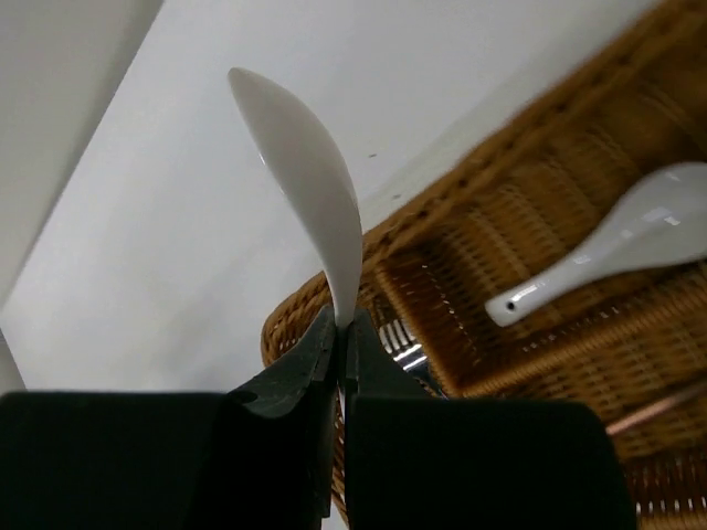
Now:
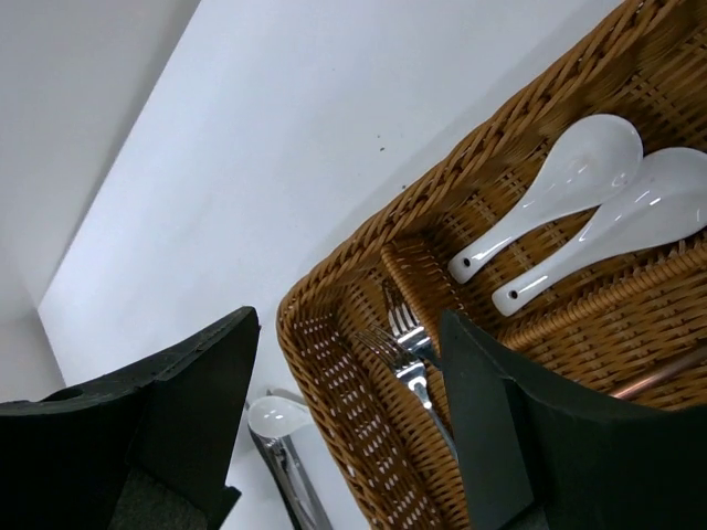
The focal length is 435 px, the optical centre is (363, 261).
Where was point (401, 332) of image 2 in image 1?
[394, 351]
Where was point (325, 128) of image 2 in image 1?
hidden
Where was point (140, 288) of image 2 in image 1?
[110, 299]
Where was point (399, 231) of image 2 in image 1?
[396, 249]
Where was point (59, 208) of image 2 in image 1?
[18, 212]
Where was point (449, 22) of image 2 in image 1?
[445, 21]
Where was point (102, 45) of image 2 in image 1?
[61, 38]
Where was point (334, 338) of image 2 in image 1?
hidden
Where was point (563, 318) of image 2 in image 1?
[578, 347]
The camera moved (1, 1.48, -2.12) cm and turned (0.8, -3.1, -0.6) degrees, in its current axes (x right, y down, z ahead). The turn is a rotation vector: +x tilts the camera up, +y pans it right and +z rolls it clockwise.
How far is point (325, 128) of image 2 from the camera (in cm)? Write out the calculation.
Match in image 1: hidden, so can't triangulate
Depth ~ 35.6 cm
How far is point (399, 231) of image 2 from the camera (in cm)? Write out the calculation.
Match in image 1: (396, 249)
Lens distortion: small
Corrected for the turn = (396, 249) rotated by (-0.8, 3.1, 0.6) degrees = (420, 255)
Disparity in y = 255 - 231 = 24 px
Pixels from centre = 255 - 261 = -6 px
Depth = (focal length * move down - pixels from centre * move ahead) / disparity = (435 * 1.48 - (-6) * (-2.12)) / 24 = (643.8 - 12.72) / 24 = 631.08 / 24 = 26.3 cm
